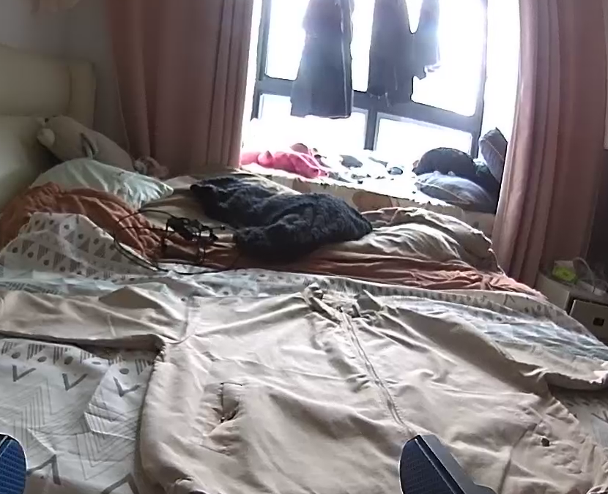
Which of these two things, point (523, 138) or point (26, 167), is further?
point (523, 138)

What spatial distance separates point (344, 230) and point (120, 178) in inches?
27.96

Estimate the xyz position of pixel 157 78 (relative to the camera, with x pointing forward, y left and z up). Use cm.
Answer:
(179.6, 60.3, 75.7)

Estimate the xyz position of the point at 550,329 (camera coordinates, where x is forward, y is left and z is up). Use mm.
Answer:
(1070, -679, -194)

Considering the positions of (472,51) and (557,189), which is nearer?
(557,189)

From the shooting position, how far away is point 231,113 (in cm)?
184.6

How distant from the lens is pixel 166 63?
1779 mm

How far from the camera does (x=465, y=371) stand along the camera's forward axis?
76.3 centimetres

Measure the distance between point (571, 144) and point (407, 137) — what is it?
1236mm

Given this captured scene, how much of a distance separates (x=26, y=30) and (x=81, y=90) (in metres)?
0.391

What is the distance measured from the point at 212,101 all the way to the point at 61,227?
1049 millimetres

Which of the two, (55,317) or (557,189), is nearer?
(55,317)

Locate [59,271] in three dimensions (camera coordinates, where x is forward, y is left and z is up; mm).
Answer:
(918, 558, -46)

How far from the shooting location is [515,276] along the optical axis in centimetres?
198.8

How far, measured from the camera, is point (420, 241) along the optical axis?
1.479 meters

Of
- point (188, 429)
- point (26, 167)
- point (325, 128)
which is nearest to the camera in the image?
point (188, 429)

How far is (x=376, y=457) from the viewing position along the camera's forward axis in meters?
0.449

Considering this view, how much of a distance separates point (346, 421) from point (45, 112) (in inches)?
62.57

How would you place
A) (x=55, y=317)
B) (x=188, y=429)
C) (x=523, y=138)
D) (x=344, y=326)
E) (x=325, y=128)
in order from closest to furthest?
(x=188, y=429) < (x=55, y=317) < (x=344, y=326) < (x=523, y=138) < (x=325, y=128)

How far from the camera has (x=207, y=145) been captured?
1879mm

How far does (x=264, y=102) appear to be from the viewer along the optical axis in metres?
2.826

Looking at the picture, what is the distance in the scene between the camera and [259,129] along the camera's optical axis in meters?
2.783

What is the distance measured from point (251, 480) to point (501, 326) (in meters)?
0.883
